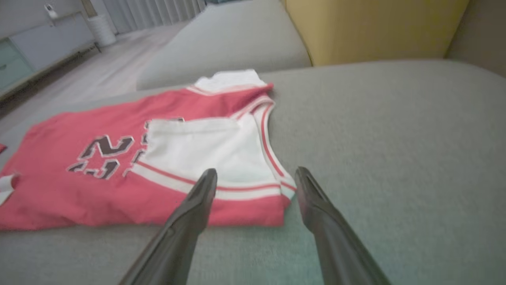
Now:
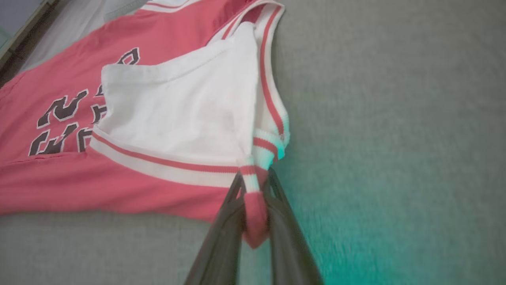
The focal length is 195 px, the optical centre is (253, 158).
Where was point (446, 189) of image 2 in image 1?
[396, 253]
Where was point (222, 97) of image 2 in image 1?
[247, 170]
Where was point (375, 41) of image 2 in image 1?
[351, 148]
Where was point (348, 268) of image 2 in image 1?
out of view
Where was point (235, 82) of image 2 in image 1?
[257, 161]
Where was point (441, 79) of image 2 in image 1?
[392, 179]
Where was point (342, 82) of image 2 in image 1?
[329, 172]
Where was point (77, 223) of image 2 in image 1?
[102, 253]
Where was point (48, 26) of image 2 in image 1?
[73, 67]
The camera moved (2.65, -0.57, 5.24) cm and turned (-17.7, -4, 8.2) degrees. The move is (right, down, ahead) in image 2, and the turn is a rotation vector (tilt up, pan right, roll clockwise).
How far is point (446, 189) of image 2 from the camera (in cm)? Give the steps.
Same point in image 1: (396, 253)
Lens distortion: too large to triangulate
Depth: about 9.3 cm
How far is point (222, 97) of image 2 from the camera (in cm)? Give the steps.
Same point in image 1: (247, 170)
Lens distortion: small
Corrected for the turn = (247, 170) rotated by (17.7, 4, -8.2) degrees = (258, 109)
Disparity in x = 258 - 222 = 36 px
Pixels from centre = 258 - 253 = 5 px
Depth = (focal length * move right - pixels from centre * move ahead) / disparity = (195 * 2.65 - 5 * 5.24) / 36 = (516.75 - 26.2) / 36 = 490.55 / 36 = 13.6 cm
